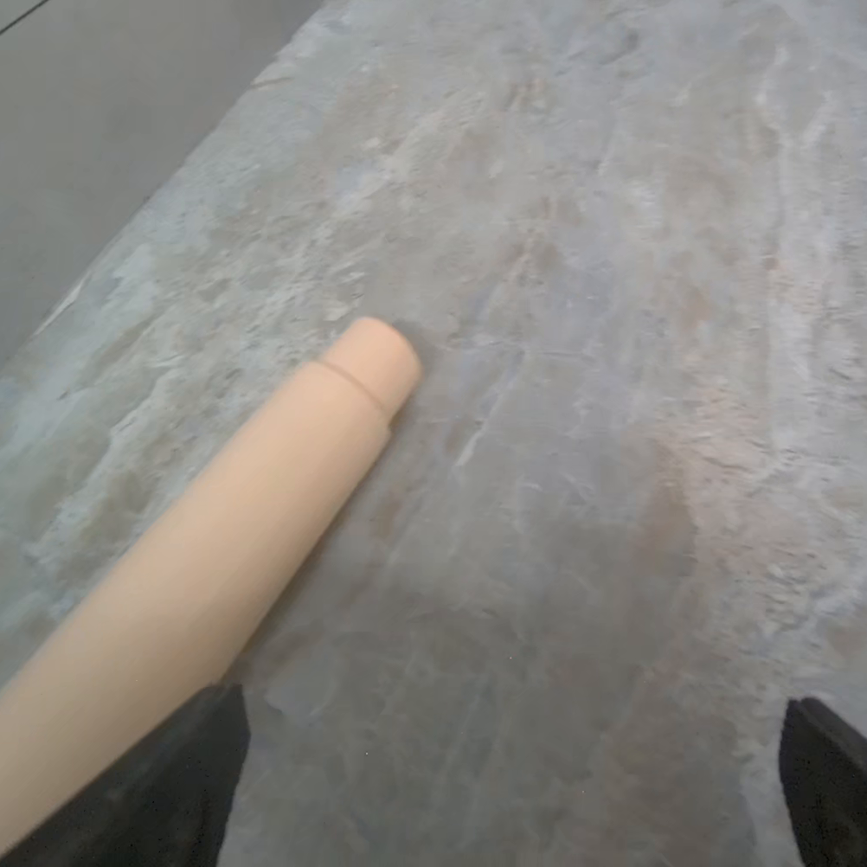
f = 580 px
At which pixel can you see the wooden dowel, and how far away, in cm? [216, 539], 13 cm
